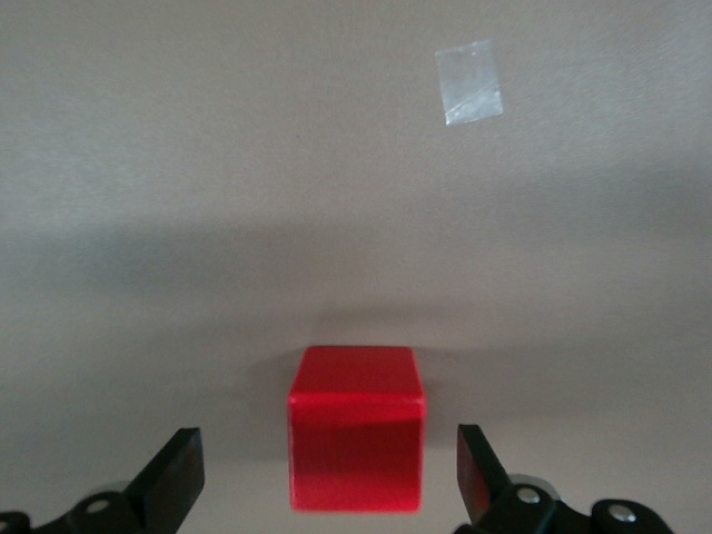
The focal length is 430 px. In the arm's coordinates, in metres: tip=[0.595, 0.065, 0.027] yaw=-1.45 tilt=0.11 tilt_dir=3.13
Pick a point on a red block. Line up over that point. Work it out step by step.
Red block: at (356, 427)
Spot straight below the gripper: (332, 434)
Offset right in the picture ≈ 0.009 m
Offset up in the picture ≈ 0.008 m
Picture right, in the arm's axes = (cos(yaw), sin(yaw)) = (cos(-1.45), sin(-1.45)) = (0.121, -0.993)
Picture up, in the arm's axes = (-sin(yaw), cos(yaw)) = (0.993, 0.121)
Move = offset right * picture right + offset up * picture up = 0.009 * (0.121, -0.993) + 0.008 * (0.993, 0.121) = (0.009, -0.008) m
New position = tip + move = (0.595, 0.065) + (0.009, -0.008) = (0.604, 0.057) m
Length of the move = sqrt(0.009^2 + (-0.008)^2) = 0.012 m
Lined up before the move (within 0.02 m)? 0.012 < 0.02, so yes
